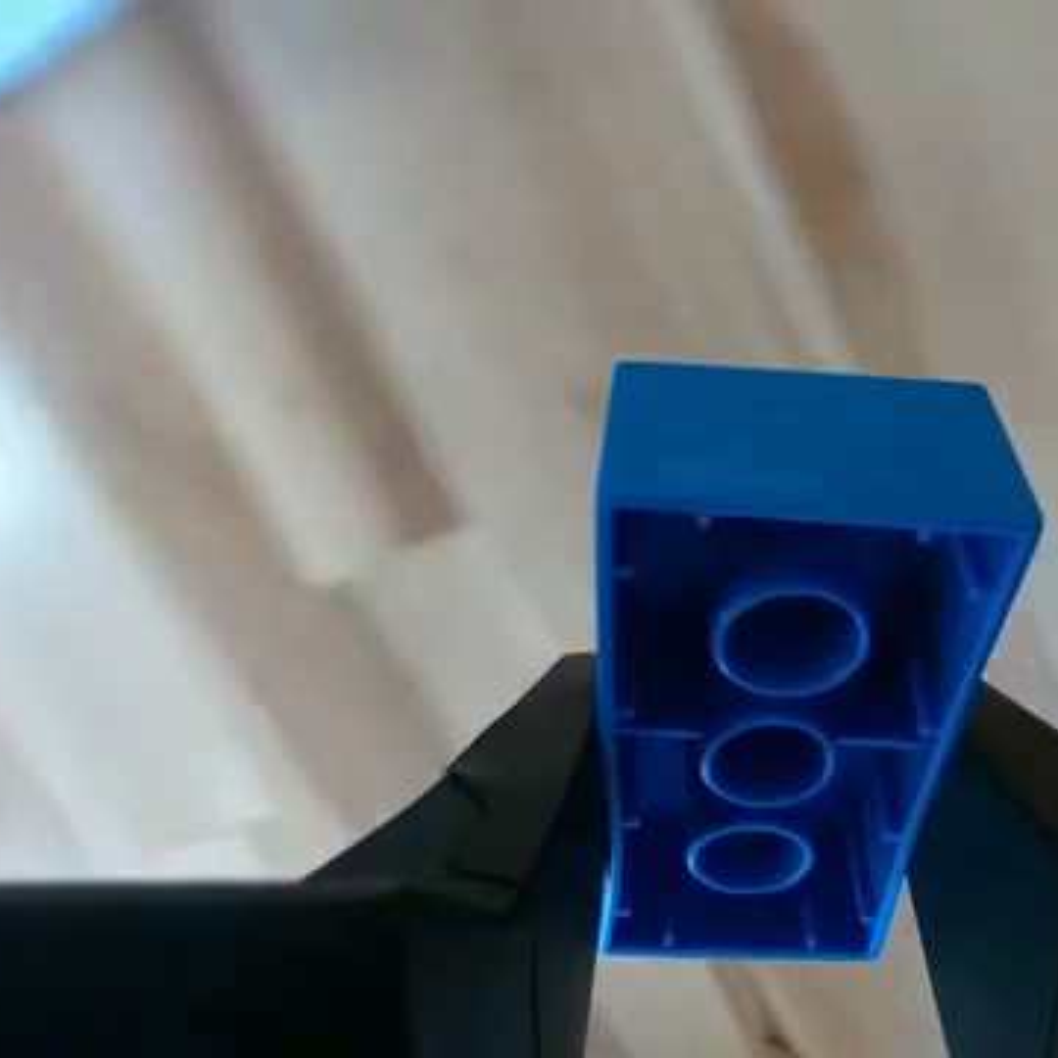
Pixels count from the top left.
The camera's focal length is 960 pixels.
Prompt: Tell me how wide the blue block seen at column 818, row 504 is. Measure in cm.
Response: 3.0 cm

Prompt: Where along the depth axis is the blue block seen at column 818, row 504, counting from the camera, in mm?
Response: 66 mm

